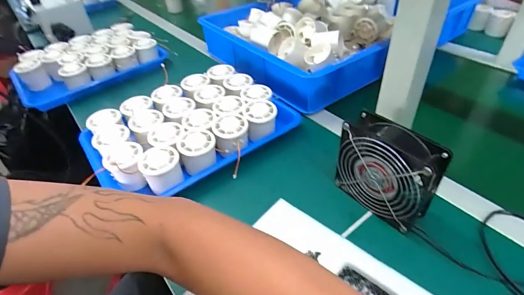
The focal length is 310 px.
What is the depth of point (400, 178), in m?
0.365
